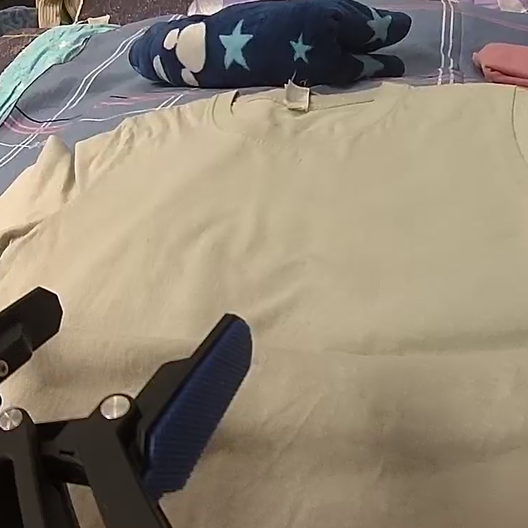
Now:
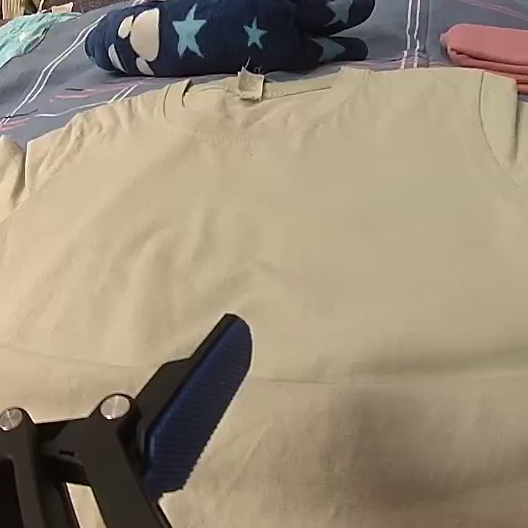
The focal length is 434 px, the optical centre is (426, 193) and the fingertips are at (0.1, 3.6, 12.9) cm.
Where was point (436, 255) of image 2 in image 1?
[473, 248]
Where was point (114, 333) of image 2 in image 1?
[170, 312]
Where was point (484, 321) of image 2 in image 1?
[517, 305]
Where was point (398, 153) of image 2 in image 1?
[438, 159]
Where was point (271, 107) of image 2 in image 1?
[317, 117]
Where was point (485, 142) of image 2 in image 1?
[517, 151]
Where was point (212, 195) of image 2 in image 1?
[263, 194]
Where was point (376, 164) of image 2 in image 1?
[417, 169]
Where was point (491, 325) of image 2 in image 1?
[524, 309]
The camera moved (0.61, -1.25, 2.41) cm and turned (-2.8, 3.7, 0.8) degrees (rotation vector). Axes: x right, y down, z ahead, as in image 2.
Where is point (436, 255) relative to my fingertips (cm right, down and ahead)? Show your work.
In image 1: (473, 248)
Lens distortion: small
With the camera's turn undone = (473, 248) rotated by (2.8, -3.7, -0.8) degrees = (445, 226)
Disparity in y = 226 - 255 = -29 px
Pixels from centre = 226 - 193 = 33 px
Depth = (focal length * move down - pixels from centre * move ahead) / disparity = (434 * (-1.25) - 33 * 2.41) / (-29) = (-542.5 - 79.53) / (-29) = -622.03 / (-29) = 21.4 cm
Right of the camera = (x - centre x) * depth / focal length = (436 - 426) * 21.4 / 434 = 0.5 cm
Down from the camera = (y - centre y) * depth / focal length = (255 - 193) * 21.4 / 434 = 3.1 cm
From the fingertips = (right, down, depth) - fingertips = (0.5, 3.1, 21.4) - (0.1, 3.6, 12.9) = (0.4, -0.5, 8.5) cm
Would closing now pinch that exact spot? no
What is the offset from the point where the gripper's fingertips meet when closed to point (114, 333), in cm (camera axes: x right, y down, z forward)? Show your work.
In image 1: (170, 312)
Lens distortion: too large to triangulate
Estimated depth ~ 16.7 cm
Right of the camera ~ -15.6 cm
Down from the camera ~ 7.0 cm
From the fingertips = (right, down, depth) - fingertips = (-15.6, 7.0, 16.7) - (0.1, 3.6, 12.9) = (-15.7, 3.4, 3.8) cm
Would closing now pinch that exact spot? no
